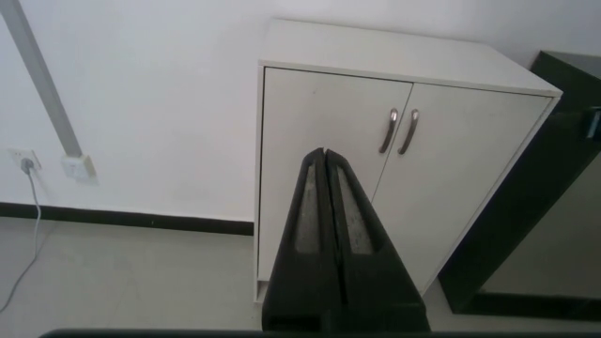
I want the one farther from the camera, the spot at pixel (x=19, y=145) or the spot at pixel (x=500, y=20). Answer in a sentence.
Between the spot at pixel (x=19, y=145) and the spot at pixel (x=500, y=20), the greater distance from the camera belongs to the spot at pixel (x=19, y=145).
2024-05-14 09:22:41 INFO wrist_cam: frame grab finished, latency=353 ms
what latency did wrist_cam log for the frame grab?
The logged frame grab latency was 353 ms.
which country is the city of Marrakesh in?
Marrakesh is in Morocco.
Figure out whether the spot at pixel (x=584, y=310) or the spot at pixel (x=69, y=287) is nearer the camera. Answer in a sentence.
Of the spot at pixel (x=69, y=287) and the spot at pixel (x=584, y=310), the camera is closer to the spot at pixel (x=69, y=287).
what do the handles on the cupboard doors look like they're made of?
shiny metal
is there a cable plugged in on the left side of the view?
yes, into a wall socket
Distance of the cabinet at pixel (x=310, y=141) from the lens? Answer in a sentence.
Measured from the camera, the cabinet at pixel (x=310, y=141) is 55.7cm away.
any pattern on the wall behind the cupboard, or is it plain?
plain, no pattern
